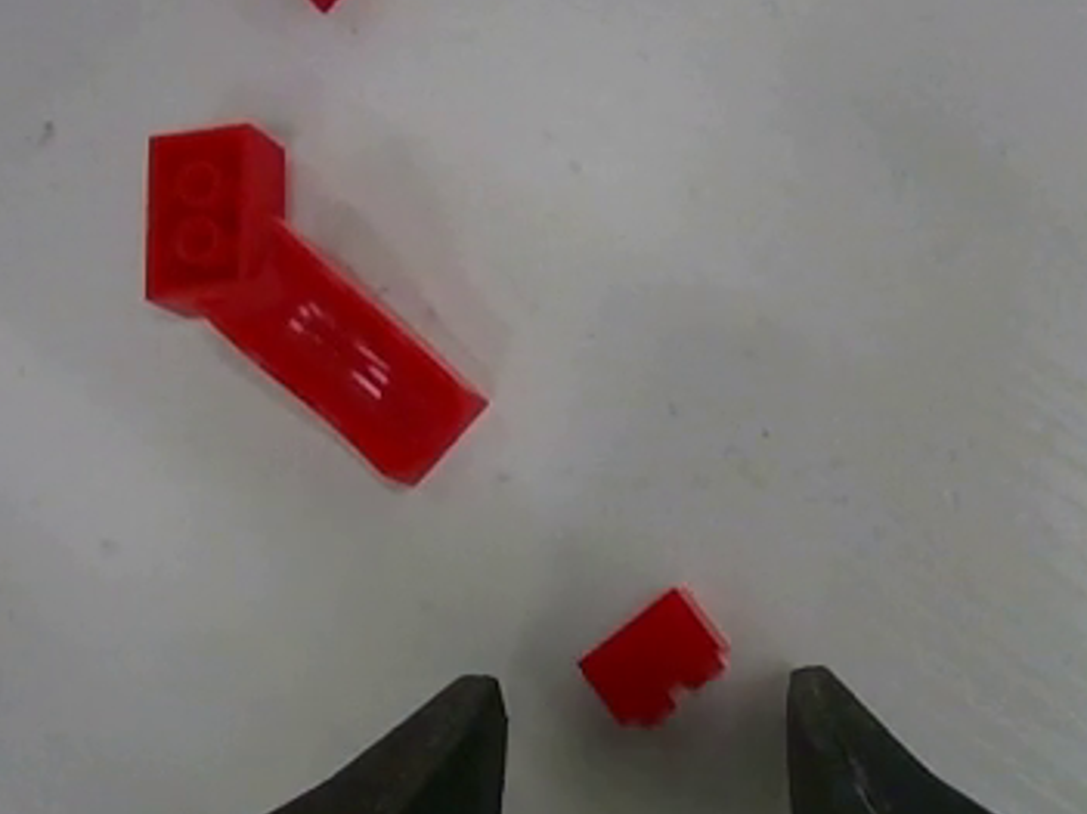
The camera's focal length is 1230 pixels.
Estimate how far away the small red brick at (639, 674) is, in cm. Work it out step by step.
True size: about 1.8 cm
Edges: (601, 704), (709, 620)
Size in pixels = sqrt((709 - 601)^2 + (704 - 620)^2) = 137 px
Depth = focal length * true size / size in pixels = 1230 * 1.8 / 137 = 16.2 cm
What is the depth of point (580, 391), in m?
0.163
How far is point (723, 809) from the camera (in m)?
0.154
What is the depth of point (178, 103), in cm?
18.0
